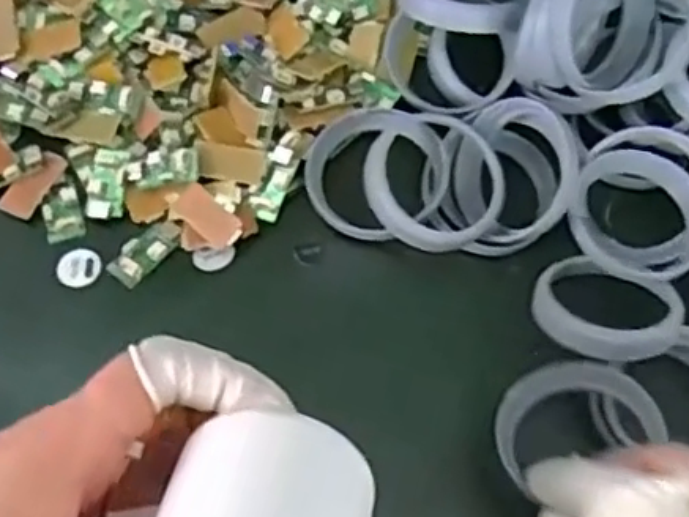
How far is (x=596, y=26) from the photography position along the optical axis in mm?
398

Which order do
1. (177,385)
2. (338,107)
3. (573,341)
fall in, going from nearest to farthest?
1. (177,385)
2. (573,341)
3. (338,107)

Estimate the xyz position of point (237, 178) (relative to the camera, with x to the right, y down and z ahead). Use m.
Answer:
(-0.046, -0.034, 0.385)

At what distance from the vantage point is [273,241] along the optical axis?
0.376m

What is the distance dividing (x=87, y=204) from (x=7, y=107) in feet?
0.186

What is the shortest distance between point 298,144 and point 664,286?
0.166m

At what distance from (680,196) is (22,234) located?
281 millimetres

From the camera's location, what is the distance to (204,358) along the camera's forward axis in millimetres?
257

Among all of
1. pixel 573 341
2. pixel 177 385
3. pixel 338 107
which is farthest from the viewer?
pixel 338 107

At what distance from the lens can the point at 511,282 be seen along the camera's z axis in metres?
0.386

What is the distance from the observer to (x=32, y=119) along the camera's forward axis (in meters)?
0.391

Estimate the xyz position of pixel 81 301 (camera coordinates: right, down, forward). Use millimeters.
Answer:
(-108, 18, 371)

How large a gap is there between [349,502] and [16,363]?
0.558 feet

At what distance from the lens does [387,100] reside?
402mm

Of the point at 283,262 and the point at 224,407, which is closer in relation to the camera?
the point at 224,407

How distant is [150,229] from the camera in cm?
38.3

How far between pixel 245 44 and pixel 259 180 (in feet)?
0.247

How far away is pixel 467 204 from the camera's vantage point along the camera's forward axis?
1.291ft

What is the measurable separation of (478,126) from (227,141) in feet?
0.361

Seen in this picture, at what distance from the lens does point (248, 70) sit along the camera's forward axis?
0.409m

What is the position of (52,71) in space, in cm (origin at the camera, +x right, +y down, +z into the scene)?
(-12.9, -8.2, 40.0)

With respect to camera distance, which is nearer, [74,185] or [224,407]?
[224,407]
